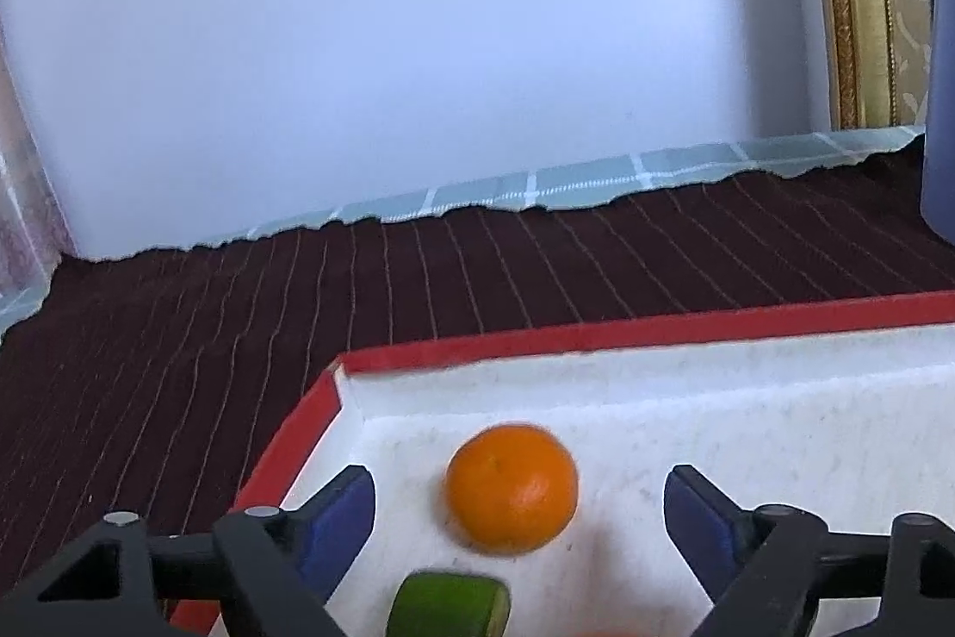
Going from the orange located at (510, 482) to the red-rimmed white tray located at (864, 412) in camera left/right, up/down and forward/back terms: 13.6 centimetres right, 1.4 centimetres up and 3.1 centimetres forward.
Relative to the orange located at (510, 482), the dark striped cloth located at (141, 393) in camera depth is farther.
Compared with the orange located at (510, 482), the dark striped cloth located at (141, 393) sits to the left in the photo.
